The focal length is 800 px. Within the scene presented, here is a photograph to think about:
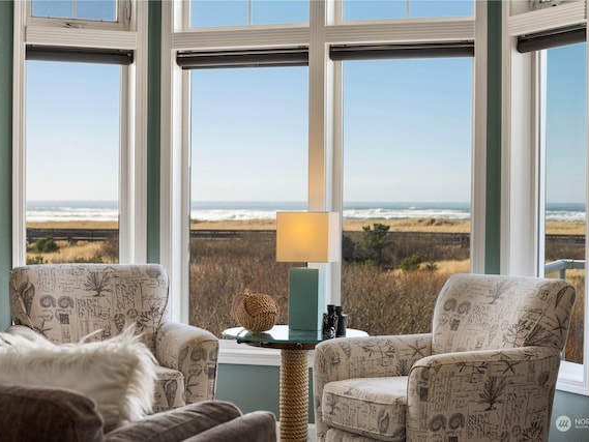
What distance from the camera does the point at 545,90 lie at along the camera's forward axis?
171 inches

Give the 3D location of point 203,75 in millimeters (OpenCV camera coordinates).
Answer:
(-548, -878, 4786)

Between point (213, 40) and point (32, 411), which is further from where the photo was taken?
point (213, 40)

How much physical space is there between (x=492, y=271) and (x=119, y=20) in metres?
2.61

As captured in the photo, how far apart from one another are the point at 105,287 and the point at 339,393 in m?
1.47

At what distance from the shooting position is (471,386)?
10.2 ft

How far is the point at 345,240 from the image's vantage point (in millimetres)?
4623

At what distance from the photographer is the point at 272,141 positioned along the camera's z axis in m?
4.69

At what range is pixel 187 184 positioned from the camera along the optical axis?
15.7ft

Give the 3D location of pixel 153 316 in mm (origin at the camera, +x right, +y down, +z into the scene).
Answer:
(-732, 495, 4139)

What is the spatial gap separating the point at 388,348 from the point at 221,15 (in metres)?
2.25

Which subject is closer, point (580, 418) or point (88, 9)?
point (580, 418)

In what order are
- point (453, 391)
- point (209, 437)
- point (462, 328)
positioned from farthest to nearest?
point (462, 328)
point (453, 391)
point (209, 437)

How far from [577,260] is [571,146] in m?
0.60

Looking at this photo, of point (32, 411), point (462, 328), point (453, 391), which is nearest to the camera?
point (32, 411)

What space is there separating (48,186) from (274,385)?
180cm

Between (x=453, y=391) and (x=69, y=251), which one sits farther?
(x=69, y=251)

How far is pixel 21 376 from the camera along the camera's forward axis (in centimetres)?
154

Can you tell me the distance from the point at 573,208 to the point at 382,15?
1.51m

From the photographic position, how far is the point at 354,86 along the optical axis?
4603mm

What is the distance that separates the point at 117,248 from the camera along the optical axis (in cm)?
480

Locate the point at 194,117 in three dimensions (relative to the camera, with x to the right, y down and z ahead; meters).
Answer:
(-0.60, -0.62, 4.79)

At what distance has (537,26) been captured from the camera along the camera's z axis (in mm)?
4130
